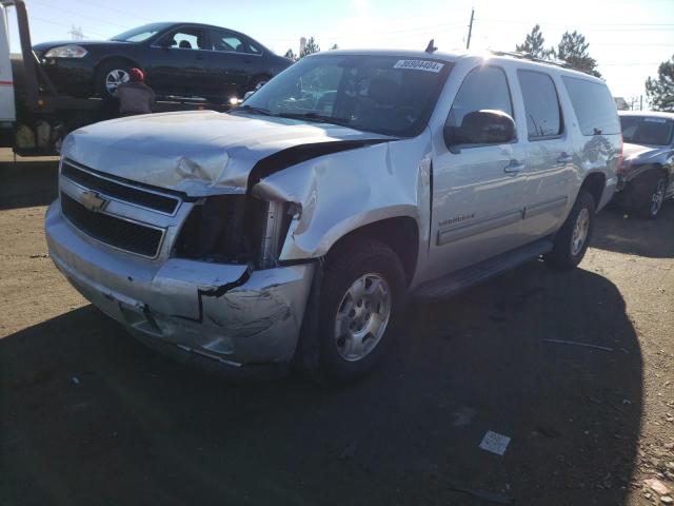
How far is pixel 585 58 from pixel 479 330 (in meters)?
68.2

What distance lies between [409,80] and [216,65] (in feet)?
25.0

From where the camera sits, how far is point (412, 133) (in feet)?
11.3

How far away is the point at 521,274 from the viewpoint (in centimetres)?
587

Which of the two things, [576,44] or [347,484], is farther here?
[576,44]

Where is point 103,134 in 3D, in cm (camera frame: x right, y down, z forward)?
(-131, -67, 314)

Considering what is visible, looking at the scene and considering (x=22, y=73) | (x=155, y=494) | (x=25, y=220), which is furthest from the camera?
(x=22, y=73)

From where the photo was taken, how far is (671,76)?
5791 cm

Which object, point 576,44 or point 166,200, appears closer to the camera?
point 166,200

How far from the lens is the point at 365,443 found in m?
2.83

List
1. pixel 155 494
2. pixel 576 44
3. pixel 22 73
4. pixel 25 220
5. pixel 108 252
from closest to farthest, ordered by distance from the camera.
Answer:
pixel 155 494 → pixel 108 252 → pixel 25 220 → pixel 22 73 → pixel 576 44

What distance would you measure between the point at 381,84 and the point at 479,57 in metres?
0.79

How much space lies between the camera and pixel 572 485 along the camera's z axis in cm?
263

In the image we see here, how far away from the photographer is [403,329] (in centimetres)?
423

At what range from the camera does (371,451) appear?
277 cm

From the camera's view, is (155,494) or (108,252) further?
(108,252)

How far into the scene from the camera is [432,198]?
11.3 ft

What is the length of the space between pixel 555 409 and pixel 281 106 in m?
2.75

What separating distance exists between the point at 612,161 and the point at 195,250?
524cm

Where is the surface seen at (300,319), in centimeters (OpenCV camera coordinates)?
(-18, 33, 272)

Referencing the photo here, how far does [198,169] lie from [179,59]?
27.8 feet

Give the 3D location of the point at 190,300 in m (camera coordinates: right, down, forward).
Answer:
(-0.64, 0.21, 2.45)

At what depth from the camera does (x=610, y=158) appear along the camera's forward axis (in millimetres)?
6102
